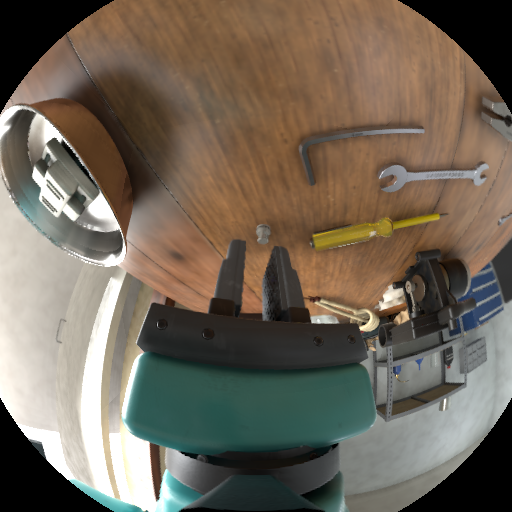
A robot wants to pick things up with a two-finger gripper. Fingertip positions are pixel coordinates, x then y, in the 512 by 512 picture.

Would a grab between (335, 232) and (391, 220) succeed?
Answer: No

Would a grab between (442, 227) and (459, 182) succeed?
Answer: No

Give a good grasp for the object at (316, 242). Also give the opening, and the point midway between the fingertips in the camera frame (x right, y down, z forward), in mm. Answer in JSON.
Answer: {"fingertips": [[362, 204], [365, 243]], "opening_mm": 47, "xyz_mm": [81, -22, 113]}

